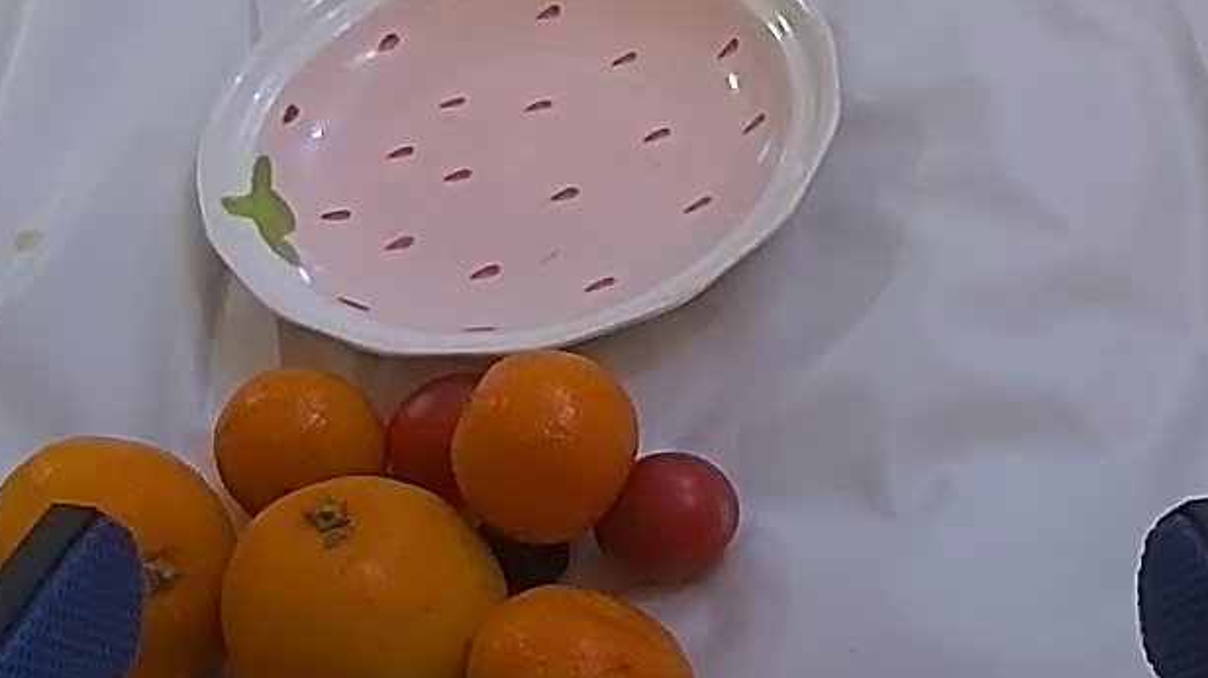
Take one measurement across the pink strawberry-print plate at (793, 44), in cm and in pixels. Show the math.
Actual size ≈ 19.6 cm
Edges: (199, 169), (838, 98)
Size in pixels = √((838 − 199)² + (169 − 98)²) = 643 px
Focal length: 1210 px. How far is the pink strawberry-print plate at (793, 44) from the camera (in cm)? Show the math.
Depth = focal length × actual size ÷ size in pixels = 1210 × 19.6 ÷ 643 = 36.9 cm
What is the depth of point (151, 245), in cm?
35.2
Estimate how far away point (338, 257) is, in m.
0.354
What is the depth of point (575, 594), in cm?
23.2
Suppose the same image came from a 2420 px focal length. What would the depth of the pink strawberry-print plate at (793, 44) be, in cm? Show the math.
Depth = focal length × actual size ÷ size in pixels = 2420 × 19.6 ÷ 643 = 73.8 cm
